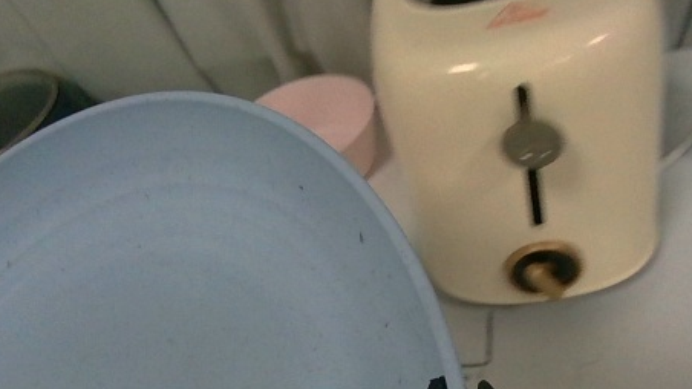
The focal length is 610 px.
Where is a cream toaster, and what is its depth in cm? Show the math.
Location: (522, 95)
Endpoints: (377, 92), (662, 92)
Span in pixels = 662 - 377 = 285 px
True span ≈ 12.3 cm
Depth = focal length * true span / span in pixels = 610 * 12.3 / 285 = 26.3 cm
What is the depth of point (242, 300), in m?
0.145
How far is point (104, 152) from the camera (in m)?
0.163
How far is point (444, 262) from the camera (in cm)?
32.2
